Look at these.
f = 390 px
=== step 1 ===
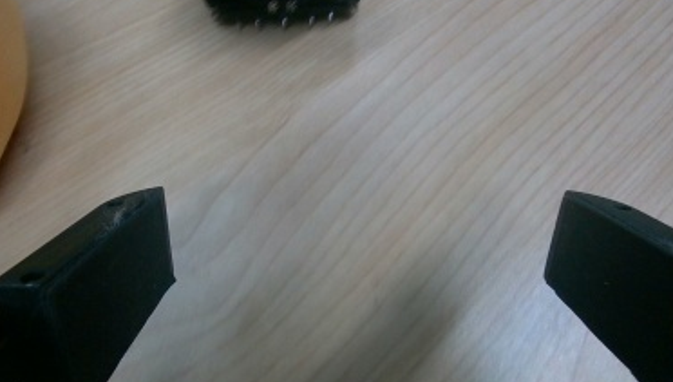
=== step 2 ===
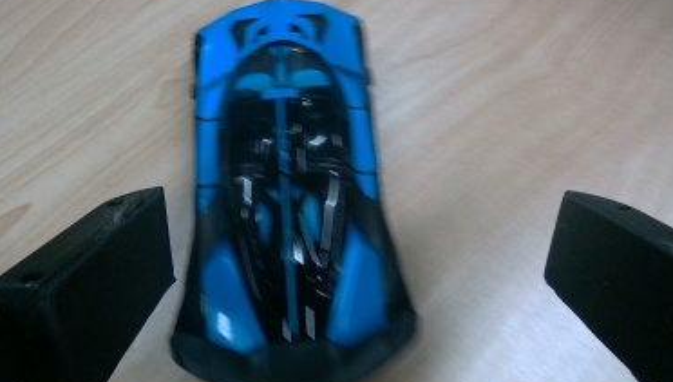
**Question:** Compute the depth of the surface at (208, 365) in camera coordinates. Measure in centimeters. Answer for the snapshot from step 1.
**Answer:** 11.8

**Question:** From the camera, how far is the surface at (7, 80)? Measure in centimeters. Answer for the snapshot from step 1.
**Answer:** 12.3

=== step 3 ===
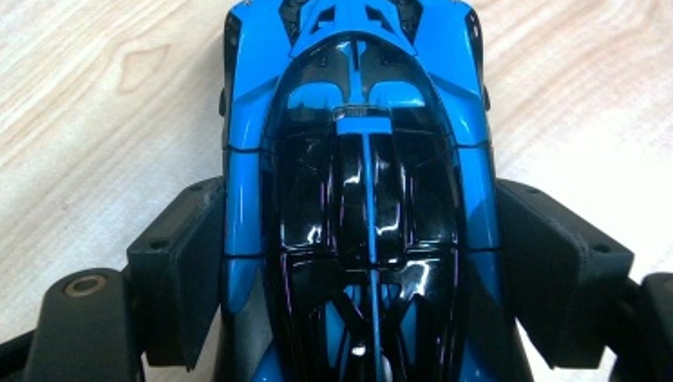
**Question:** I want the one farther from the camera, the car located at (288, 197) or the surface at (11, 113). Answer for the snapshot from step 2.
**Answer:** surface at (11, 113)

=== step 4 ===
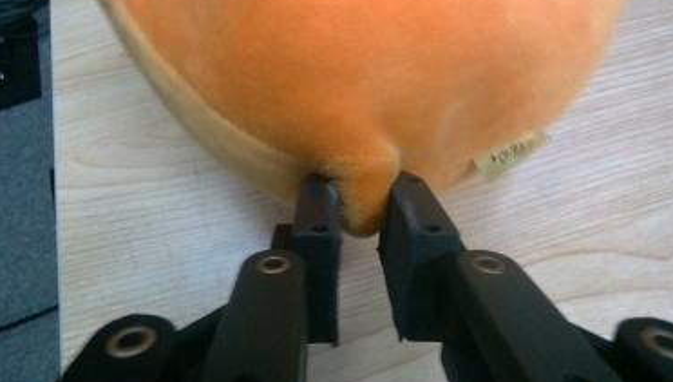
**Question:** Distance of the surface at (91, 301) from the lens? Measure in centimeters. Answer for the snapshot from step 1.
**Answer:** 6.3

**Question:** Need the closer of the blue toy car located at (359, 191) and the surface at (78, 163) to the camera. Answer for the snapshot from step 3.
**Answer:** blue toy car located at (359, 191)

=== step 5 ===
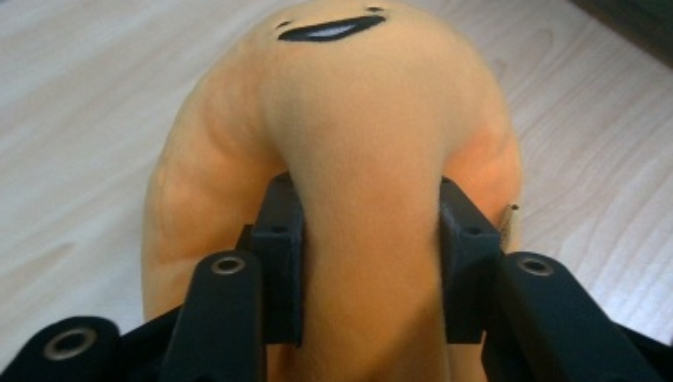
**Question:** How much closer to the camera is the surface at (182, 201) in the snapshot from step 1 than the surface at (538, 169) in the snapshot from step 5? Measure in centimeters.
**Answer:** 6.8

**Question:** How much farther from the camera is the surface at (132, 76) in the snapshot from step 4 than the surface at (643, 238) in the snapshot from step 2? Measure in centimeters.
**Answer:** 10.9

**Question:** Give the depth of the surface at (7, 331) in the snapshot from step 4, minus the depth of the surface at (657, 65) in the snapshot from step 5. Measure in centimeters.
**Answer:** 57.5

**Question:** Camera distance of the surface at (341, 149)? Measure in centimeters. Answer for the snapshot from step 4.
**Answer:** 9.4

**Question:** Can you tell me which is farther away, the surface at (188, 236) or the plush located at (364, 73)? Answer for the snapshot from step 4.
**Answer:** surface at (188, 236)

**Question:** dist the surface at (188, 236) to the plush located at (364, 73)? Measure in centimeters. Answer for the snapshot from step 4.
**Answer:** 8.8

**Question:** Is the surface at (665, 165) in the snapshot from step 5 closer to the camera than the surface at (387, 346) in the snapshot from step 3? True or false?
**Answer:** False

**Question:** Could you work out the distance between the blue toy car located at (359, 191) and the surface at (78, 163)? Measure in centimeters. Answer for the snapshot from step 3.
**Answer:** 9.4

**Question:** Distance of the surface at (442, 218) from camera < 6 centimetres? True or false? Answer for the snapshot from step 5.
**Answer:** False

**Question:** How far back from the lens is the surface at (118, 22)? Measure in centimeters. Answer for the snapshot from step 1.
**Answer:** 16.8

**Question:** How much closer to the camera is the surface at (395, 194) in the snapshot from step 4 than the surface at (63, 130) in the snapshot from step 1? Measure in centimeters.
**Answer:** 5.4

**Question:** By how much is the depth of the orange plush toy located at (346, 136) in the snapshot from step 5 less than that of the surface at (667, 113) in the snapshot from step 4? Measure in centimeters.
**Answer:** 6.7

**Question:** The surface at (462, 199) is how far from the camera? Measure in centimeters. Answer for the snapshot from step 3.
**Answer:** 8.2

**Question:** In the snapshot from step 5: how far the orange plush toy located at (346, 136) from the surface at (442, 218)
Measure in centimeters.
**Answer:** 2.8

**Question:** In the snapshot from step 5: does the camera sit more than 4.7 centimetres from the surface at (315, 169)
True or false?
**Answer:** True

